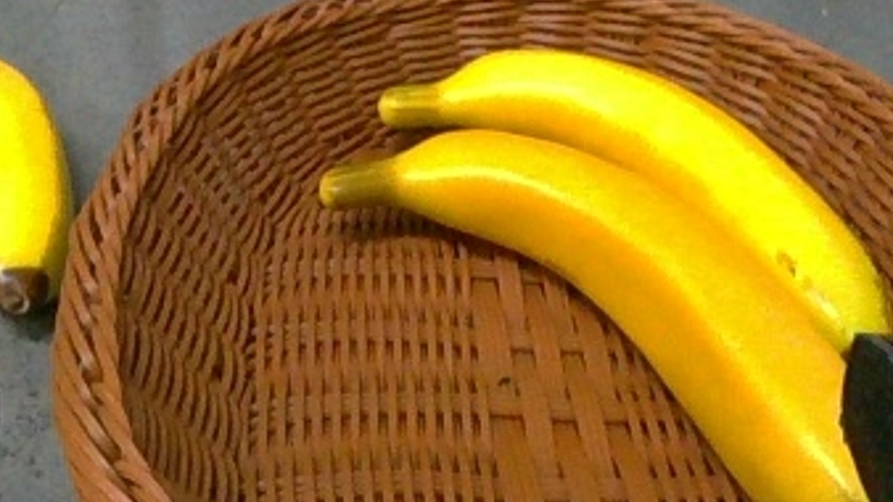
Input: Which direction, left or right, do you sweep the banana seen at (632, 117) to get it closer to the gripper, as the camera sees it?
Output: left
Input: Imagine arms parked at each side of the frame. Which arm, left or right, would need to stretch more to reach the banana?
Output: left
